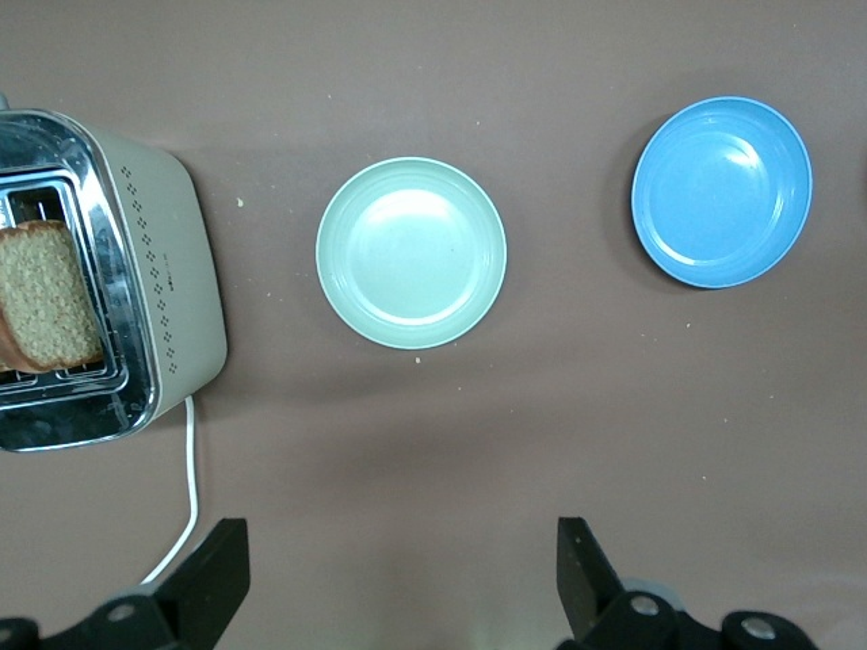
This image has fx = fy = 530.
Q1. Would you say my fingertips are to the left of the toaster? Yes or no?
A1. No

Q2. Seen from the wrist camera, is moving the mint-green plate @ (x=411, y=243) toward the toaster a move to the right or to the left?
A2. Left

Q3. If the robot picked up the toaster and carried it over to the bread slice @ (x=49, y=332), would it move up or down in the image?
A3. Down

